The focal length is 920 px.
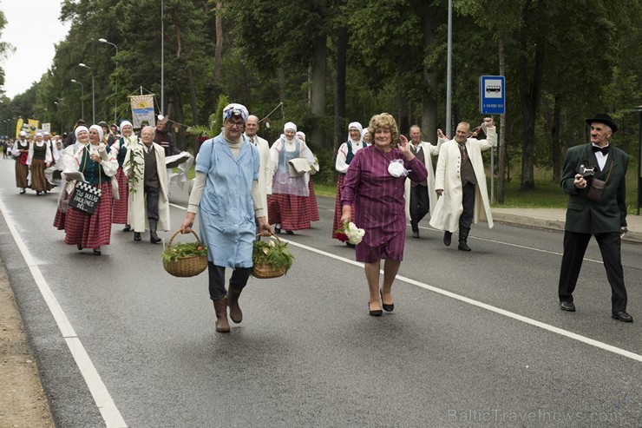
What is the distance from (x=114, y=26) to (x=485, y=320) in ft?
228

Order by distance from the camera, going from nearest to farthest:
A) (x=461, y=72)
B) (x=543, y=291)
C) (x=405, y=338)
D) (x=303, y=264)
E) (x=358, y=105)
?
(x=405, y=338) < (x=543, y=291) < (x=303, y=264) < (x=461, y=72) < (x=358, y=105)

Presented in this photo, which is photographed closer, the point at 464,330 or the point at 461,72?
the point at 464,330

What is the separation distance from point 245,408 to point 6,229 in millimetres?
11997

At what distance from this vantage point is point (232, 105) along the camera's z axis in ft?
24.3

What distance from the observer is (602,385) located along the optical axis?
581 centimetres

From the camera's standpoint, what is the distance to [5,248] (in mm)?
13281

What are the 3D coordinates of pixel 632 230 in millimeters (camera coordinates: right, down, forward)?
(5608, 297, 16594)

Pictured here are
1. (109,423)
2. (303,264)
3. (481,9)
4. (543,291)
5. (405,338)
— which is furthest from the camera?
(481,9)

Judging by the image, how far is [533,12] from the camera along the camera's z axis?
30281mm

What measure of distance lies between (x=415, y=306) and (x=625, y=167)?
2.28 m

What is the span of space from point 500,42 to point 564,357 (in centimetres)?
2029

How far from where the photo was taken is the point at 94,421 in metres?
5.09

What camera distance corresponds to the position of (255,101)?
72.2m

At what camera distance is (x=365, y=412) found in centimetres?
523

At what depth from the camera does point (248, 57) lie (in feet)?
142

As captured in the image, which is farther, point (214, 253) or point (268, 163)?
point (268, 163)

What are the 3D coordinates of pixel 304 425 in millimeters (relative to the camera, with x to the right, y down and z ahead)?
(-92, 1151, 5004)

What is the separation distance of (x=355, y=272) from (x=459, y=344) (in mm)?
4009

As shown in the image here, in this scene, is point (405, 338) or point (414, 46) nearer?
point (405, 338)

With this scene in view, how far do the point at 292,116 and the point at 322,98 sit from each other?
185 cm

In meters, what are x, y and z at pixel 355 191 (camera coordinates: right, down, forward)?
(0.30, -0.20, 8.19)

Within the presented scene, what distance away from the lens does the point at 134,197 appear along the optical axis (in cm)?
1445
